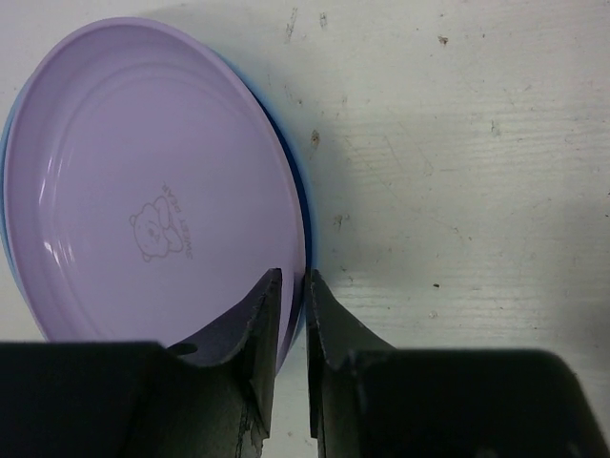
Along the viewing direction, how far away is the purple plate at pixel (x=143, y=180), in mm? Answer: 201 mm
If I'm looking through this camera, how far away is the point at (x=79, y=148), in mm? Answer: 210 mm
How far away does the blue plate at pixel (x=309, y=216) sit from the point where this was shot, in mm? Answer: 191 mm
